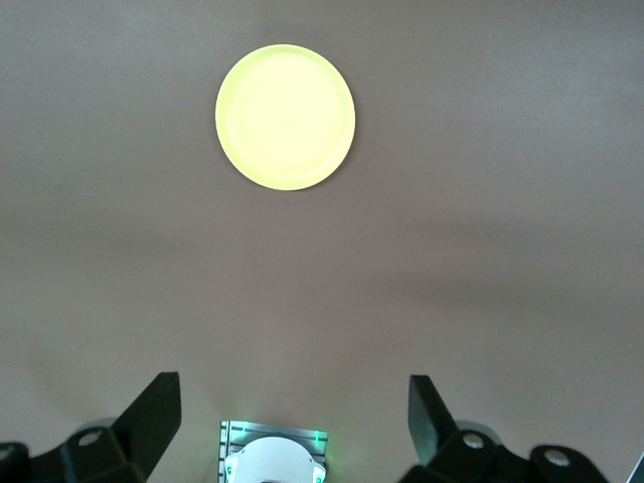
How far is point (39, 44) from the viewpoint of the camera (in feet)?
1.66

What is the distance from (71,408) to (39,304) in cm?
20.6

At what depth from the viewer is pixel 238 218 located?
1.881ft

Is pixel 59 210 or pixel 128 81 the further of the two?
pixel 59 210

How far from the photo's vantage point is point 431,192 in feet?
1.82

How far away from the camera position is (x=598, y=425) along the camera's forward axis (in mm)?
673

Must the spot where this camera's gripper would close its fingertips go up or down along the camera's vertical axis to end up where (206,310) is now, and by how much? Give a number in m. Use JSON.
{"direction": "down", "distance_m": 0.048}

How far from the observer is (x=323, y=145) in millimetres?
533

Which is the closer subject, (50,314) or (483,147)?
(483,147)

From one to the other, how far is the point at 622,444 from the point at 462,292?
1.407 feet

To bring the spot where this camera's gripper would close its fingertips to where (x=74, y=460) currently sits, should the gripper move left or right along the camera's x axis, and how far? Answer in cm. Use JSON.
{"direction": "left", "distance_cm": 5.2}

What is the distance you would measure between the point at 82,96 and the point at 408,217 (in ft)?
1.58

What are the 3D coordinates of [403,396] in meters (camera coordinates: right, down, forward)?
(0.134, 0.264, 0.665)

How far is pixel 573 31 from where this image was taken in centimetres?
48.6

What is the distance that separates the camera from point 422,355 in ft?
2.10

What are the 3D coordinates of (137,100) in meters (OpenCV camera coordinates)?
(-0.254, -0.194, 0.524)

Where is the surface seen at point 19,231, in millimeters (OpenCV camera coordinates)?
(-464, -17, 587)

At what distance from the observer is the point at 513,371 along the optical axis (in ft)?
2.11

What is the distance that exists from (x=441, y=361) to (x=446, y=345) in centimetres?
3.1

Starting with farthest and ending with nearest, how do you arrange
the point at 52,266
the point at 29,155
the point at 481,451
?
the point at 52,266, the point at 29,155, the point at 481,451

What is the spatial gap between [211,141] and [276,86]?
0.384 ft

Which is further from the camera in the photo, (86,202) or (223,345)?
(223,345)

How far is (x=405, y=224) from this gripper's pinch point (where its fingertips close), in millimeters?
434

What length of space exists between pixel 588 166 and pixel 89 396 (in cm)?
88.2

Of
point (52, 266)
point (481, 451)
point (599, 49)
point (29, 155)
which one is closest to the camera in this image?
point (481, 451)

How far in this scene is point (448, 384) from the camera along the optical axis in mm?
655

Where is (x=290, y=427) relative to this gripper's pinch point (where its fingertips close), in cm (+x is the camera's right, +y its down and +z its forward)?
(-5.0, 26.9, 52.8)
